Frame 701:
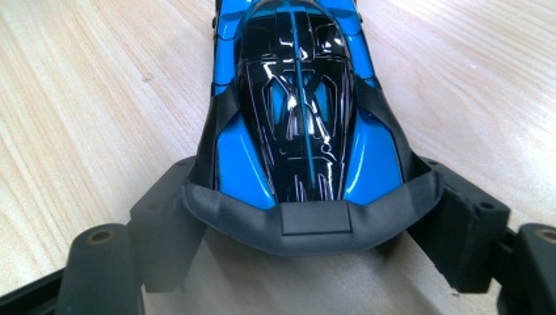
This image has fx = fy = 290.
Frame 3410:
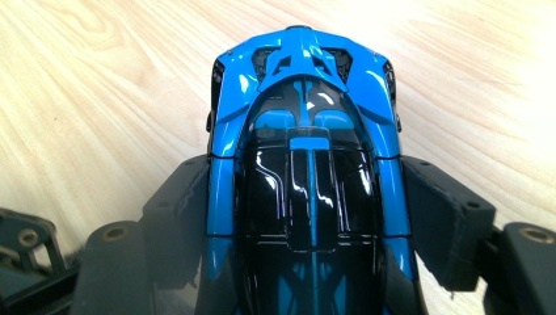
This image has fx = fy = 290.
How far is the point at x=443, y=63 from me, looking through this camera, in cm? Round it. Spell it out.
Twenty centimetres
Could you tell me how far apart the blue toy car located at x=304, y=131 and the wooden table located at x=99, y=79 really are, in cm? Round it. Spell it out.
Twenty-three centimetres
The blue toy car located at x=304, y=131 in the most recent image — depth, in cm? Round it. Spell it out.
Eight centimetres
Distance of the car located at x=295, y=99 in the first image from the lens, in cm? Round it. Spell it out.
Eight centimetres
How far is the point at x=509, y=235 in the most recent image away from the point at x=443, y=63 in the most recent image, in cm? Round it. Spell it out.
Eighteen centimetres
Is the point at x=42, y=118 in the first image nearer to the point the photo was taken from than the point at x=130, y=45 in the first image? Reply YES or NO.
YES
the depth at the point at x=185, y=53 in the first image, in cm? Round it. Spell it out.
Fifteen centimetres
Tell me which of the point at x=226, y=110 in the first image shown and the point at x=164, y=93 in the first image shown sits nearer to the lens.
The point at x=226, y=110 in the first image shown
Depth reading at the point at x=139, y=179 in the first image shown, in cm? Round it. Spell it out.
Eleven centimetres
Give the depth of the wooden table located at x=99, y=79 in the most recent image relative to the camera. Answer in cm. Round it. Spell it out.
Twenty-four centimetres
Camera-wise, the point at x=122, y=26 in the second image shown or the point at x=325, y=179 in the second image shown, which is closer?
The point at x=325, y=179 in the second image shown
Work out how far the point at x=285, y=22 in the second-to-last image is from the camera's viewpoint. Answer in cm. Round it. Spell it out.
Nine centimetres
